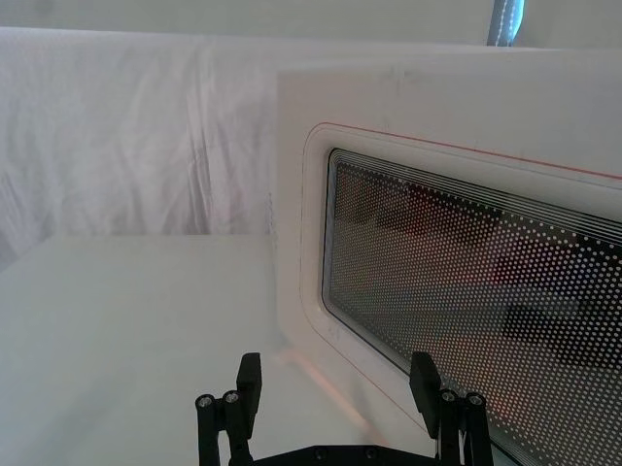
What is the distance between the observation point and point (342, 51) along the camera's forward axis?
60.9 cm

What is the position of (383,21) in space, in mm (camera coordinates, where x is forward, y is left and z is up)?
(827, -150, 459)

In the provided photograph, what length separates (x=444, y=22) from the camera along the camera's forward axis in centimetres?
83.6

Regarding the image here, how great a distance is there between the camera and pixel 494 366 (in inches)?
7.41

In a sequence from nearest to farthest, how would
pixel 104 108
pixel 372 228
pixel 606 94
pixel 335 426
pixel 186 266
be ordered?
pixel 606 94
pixel 372 228
pixel 335 426
pixel 186 266
pixel 104 108

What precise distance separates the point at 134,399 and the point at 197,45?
20.20 inches

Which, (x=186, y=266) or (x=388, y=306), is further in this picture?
(x=186, y=266)

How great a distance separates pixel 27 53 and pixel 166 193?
0.915 feet

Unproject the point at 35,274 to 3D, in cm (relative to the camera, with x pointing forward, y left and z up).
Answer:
(48.3, 35.2, -5.1)

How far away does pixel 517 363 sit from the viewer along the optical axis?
17.8cm

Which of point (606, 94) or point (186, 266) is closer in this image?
point (606, 94)

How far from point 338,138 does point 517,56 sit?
4.53 inches

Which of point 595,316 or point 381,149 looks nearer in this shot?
point 595,316

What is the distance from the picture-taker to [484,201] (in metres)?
0.173

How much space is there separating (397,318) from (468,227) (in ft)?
0.263

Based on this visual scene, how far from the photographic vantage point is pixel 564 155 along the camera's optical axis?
5.36 inches

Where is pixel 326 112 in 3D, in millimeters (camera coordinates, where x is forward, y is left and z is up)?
(245, -8, 78)

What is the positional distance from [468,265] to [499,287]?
1.7cm

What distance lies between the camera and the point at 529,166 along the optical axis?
147mm

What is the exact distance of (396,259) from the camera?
0.229m

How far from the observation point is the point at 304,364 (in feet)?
1.127

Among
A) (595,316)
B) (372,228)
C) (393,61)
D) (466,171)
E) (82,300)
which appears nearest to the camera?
(595,316)

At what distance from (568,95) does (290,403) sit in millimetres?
272
